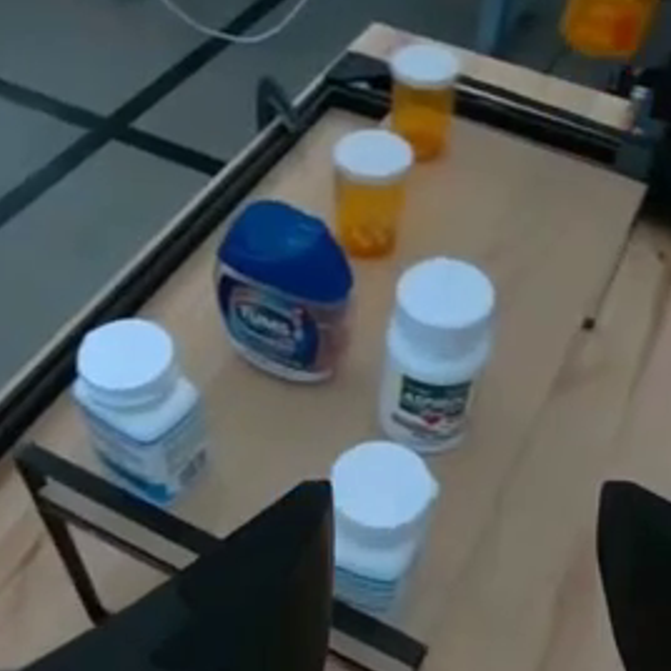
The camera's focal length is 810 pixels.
The white bottle seen at (136, 396) measures five centimetres across.
From the lens, the white bottle seen at (136, 396) is about thirty-three centimetres away.
The actual length of the white bottle seen at (136, 396) is close to eight centimetres.
